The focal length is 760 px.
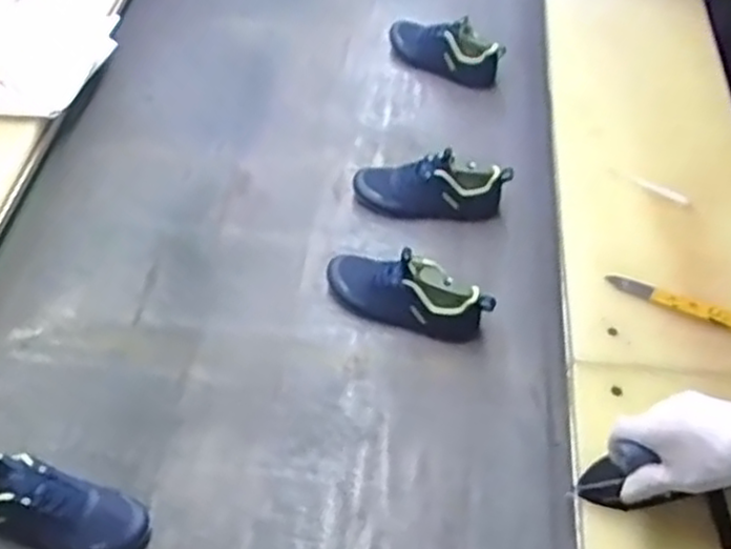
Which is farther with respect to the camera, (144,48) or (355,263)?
(144,48)

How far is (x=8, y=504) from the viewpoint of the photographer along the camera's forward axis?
31.09 inches

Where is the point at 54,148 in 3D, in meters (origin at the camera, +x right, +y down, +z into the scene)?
(-0.493, -0.199, 1.216)

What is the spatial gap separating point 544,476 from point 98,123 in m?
0.915

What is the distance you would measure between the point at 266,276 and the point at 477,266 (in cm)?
30.1

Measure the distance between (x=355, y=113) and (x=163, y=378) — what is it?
0.582 meters

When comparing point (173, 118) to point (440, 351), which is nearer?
point (440, 351)

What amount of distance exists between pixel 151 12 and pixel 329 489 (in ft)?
3.463

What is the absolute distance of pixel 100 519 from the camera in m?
0.805

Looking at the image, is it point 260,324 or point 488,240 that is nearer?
point 260,324

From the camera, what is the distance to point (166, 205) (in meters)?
1.140

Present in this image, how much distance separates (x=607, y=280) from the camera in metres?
0.969

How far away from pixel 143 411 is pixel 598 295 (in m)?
0.571

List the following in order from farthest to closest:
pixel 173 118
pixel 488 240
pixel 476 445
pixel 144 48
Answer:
pixel 144 48, pixel 173 118, pixel 488 240, pixel 476 445

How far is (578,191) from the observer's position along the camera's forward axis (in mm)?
1127

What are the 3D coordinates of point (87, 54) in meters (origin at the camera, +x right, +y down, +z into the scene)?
(-0.482, -0.382, 1.332)

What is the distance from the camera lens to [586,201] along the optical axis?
3.723ft

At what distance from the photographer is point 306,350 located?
0.971 metres

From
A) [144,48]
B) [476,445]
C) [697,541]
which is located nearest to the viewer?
[697,541]

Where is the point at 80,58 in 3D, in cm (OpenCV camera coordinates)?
(-49.0, -37.1, 132.0)

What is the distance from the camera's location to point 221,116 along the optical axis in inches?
49.00

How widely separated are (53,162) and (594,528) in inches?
37.47

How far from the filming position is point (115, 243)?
1107 mm
